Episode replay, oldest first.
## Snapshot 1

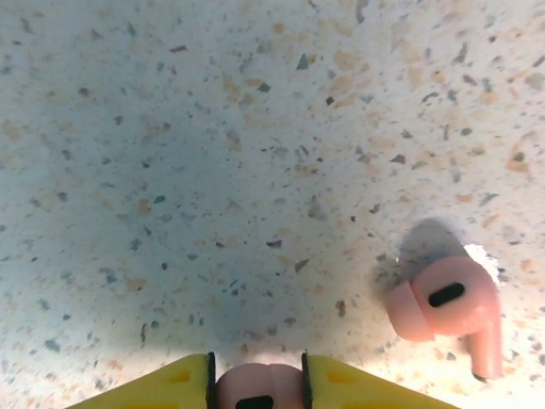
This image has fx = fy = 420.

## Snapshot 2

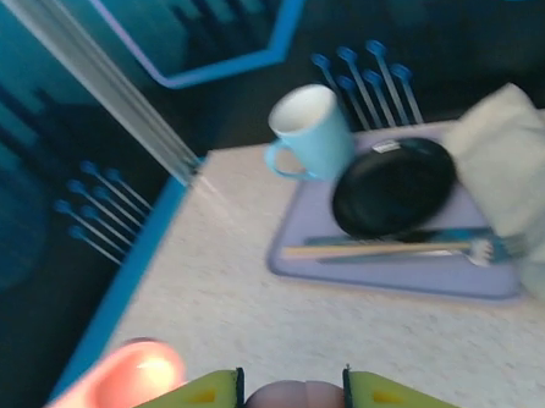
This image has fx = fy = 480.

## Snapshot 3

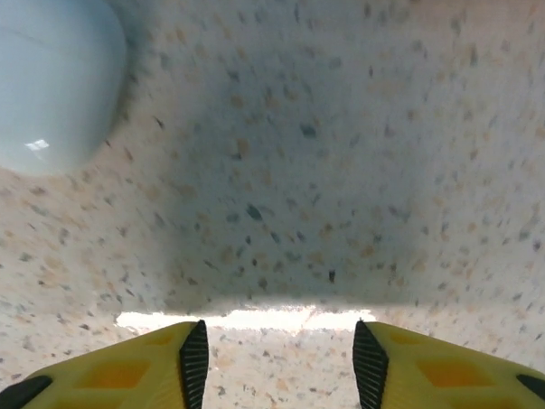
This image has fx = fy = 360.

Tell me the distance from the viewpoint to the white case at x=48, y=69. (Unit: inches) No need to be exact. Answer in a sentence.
The z-distance from the camera to the white case at x=48, y=69 is 3 inches.
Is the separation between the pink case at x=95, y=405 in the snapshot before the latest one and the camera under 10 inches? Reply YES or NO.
YES.
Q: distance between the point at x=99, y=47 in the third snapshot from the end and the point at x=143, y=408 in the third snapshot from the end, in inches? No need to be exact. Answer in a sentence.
The segment joining the point at x=99, y=47 in the third snapshot from the end and the point at x=143, y=408 in the third snapshot from the end has a length of 3 inches.
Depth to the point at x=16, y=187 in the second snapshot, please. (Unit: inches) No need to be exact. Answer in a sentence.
The picture puts the point at x=16, y=187 in the second snapshot at a depth of 26 inches.
